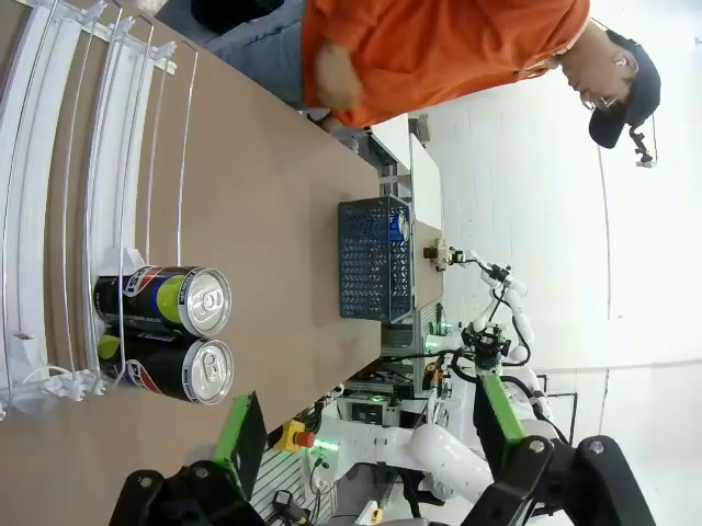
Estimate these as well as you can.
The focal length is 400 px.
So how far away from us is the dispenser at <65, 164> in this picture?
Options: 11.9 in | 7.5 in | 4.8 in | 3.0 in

11.9 in

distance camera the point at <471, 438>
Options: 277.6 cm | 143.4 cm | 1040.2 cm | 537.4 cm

277.6 cm

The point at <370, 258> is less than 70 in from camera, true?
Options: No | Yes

Yes

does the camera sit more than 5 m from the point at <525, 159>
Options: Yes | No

No

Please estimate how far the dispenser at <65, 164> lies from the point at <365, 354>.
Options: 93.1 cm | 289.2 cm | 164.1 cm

93.1 cm

